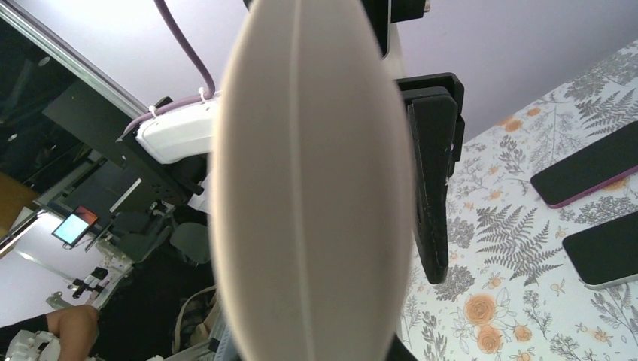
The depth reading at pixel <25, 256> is 3016 mm.
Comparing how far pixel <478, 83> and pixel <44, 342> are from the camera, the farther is pixel <44, 342>.
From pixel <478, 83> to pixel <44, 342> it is 1249 mm.
